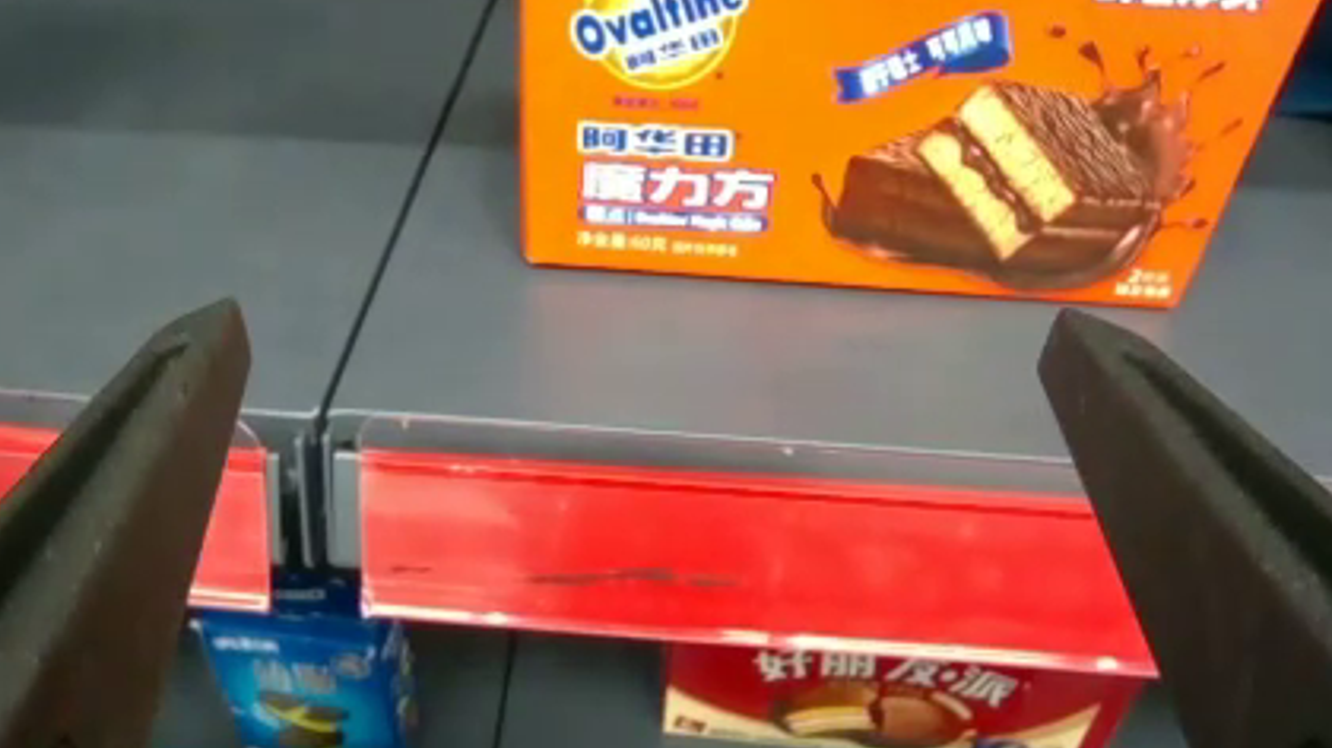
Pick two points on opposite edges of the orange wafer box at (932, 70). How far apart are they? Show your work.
Real span ≈ 17.3 cm
Endpoints: (526, 45), (1273, 92)
Span in pixels = √((1273 - 526)² + (92 - 45)²) = 748 px
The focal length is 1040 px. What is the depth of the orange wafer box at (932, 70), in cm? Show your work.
Depth = focal length · real span / span in pixels = 1040 · 17.3 / 748 = 24.1 cm
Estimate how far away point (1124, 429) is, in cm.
10.7
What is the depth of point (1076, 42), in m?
0.234
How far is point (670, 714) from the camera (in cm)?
63.1
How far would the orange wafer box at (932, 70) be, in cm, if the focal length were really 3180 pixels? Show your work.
Depth = focal length · real span / span in pixels = 3180 · 17.3 / 748 = 73.5 cm
